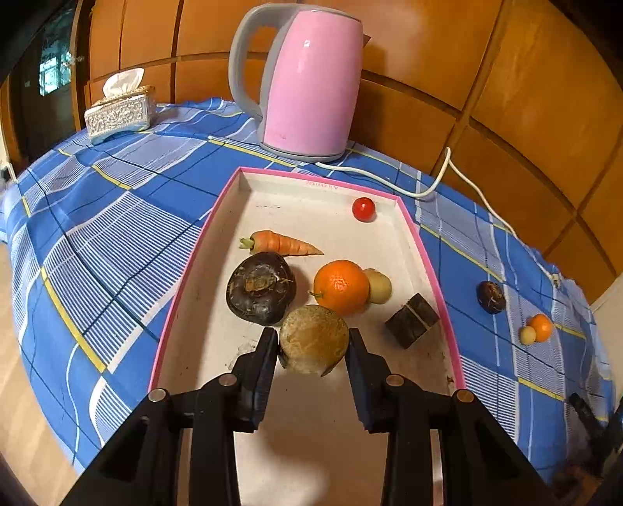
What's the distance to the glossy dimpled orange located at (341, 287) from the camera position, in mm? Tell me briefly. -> Roughly 153 millimeters.
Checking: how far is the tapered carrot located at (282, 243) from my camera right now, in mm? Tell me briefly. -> Roughly 191 millimeters from the viewpoint.
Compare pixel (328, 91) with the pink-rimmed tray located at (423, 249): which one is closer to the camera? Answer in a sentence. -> It's the pink-rimmed tray located at (423, 249).
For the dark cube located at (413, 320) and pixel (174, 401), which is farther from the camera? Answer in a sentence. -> The dark cube located at (413, 320) is farther.
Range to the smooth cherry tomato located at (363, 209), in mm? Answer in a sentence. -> I'd estimate 246 millimeters.
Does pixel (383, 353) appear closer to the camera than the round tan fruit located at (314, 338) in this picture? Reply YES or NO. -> NO.
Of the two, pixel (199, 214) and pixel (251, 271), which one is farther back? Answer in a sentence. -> Pixel (199, 214) is the farther one.
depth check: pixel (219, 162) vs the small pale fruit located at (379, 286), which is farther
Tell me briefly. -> Farther: pixel (219, 162)
